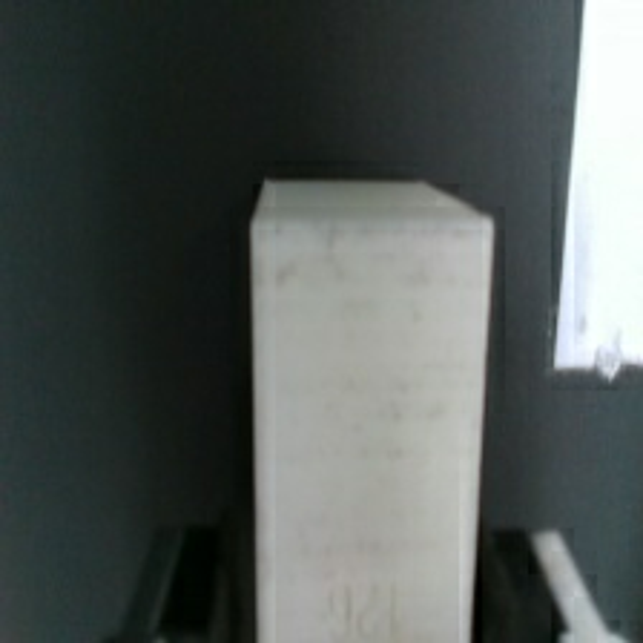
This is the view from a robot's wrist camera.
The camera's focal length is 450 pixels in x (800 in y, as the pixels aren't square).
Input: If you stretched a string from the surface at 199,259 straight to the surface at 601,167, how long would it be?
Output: about 0.081 metres
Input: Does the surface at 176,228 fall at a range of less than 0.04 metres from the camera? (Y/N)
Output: N
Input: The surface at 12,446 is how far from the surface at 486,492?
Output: about 0.098 metres
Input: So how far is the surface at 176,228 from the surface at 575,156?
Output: about 0.079 metres
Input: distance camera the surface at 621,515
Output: about 0.103 metres
